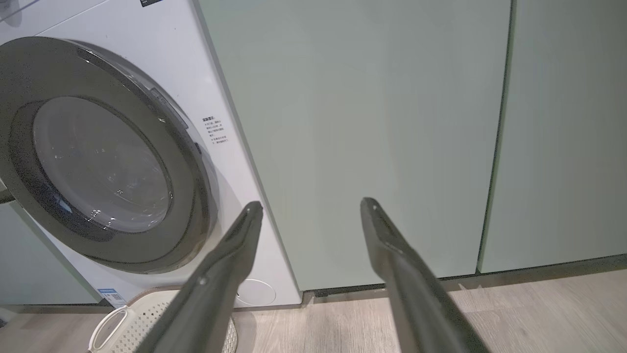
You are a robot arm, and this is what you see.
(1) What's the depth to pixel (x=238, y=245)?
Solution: 0.085 m
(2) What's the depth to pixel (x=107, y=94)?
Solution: 0.372 m
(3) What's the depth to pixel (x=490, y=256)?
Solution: 0.521 m
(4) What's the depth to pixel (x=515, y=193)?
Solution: 0.439 m
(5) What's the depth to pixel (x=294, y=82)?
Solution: 0.364 m
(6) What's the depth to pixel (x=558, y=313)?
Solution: 0.505 m
